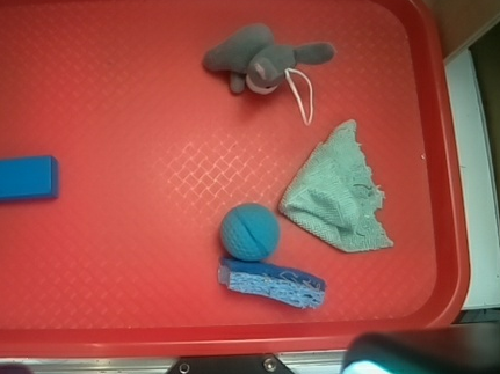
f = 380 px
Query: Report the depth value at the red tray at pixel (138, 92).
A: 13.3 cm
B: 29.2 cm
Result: B: 29.2 cm
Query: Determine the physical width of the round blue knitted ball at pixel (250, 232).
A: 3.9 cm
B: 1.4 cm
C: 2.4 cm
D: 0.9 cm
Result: A: 3.9 cm
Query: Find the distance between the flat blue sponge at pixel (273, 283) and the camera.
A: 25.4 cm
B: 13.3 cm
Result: A: 25.4 cm
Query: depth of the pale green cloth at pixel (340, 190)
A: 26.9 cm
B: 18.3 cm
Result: A: 26.9 cm
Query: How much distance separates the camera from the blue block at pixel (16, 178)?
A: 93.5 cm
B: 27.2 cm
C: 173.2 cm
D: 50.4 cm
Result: B: 27.2 cm
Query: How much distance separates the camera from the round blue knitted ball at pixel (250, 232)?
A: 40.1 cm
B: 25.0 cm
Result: B: 25.0 cm
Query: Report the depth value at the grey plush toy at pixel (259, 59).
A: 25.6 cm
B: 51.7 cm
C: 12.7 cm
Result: A: 25.6 cm
